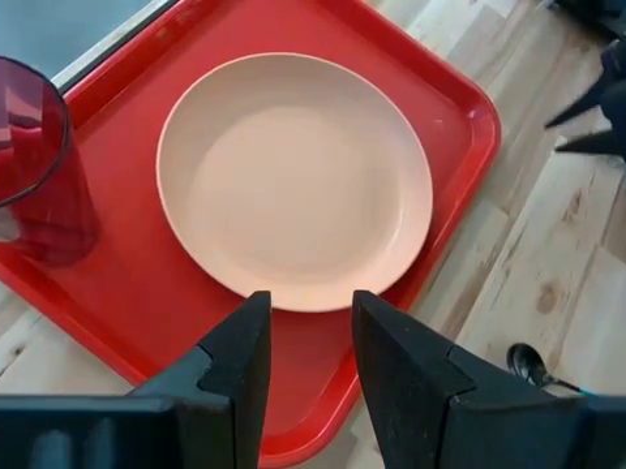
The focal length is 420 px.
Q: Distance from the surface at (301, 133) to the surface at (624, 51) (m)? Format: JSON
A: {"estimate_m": 0.251}
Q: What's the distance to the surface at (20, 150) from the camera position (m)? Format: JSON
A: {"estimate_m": 0.262}
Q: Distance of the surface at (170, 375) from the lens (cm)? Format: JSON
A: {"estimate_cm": 6.1}
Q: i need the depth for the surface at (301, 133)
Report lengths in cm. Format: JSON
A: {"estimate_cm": 42.3}
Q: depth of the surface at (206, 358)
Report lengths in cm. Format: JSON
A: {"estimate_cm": 6.7}
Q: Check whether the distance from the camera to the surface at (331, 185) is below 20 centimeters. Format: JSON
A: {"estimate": false}
